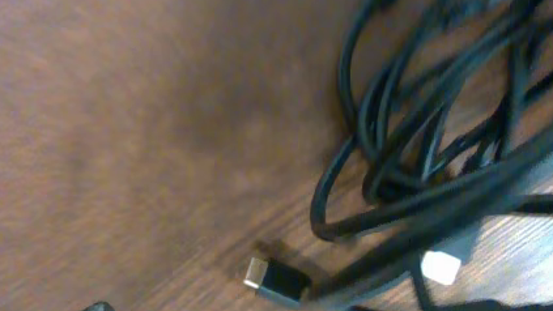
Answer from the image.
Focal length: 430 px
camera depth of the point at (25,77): 0.196 m
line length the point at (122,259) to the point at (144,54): 0.092 m
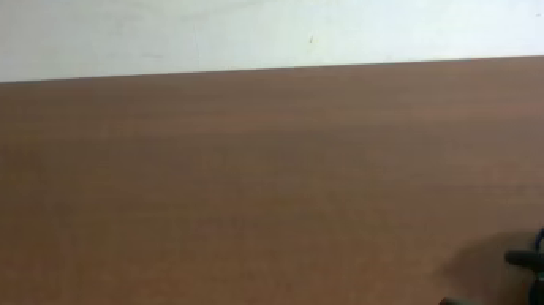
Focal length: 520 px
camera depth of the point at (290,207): 0.405 m
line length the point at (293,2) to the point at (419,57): 0.174 m
